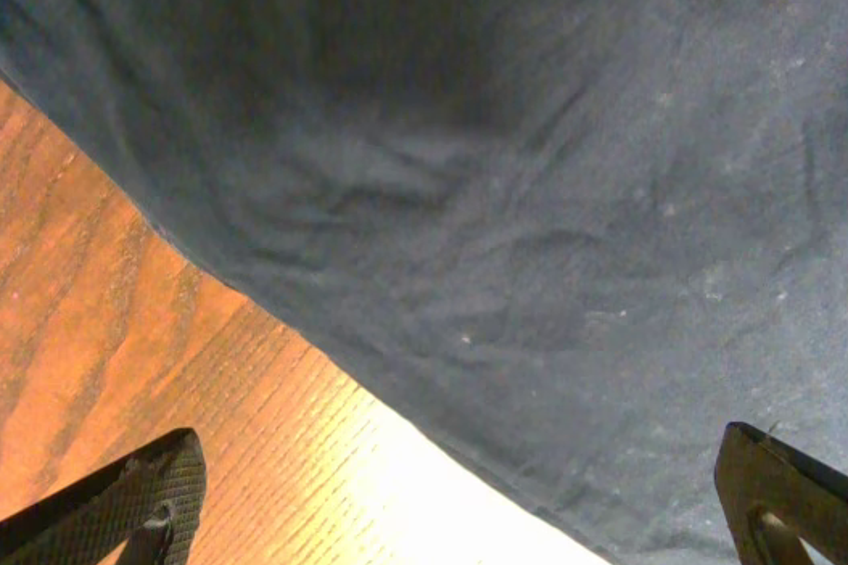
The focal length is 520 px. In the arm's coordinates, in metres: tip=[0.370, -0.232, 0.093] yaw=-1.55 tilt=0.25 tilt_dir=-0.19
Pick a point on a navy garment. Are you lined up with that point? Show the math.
Navy garment: at (591, 205)
Spot straight below the gripper: (442, 325)
Offset right in the image ≈ 0.051 m
Offset up in the image ≈ 0.044 m
Image right, in the arm's axes = (cos(yaw), sin(yaw)) = (cos(-1.55), sin(-1.55)) = (0.021, -1.000)
Image up, in the arm's axes = (-sin(yaw), cos(yaw)) = (1.000, 0.021)
Move = offset right * image right + offset up * image up = 0.051 * (0.021, -1.000) + 0.044 * (1.000, 0.021) = (0.045, -0.050) m
New position = tip + move = (0.370, -0.232) + (0.045, -0.050) = (0.415, -0.282) m
Distance to move = sqrt(0.045^2 + (-0.050)^2) = 0.067 m
Lined up (within 0.02 m)? 0.067 >= 0.02, so no
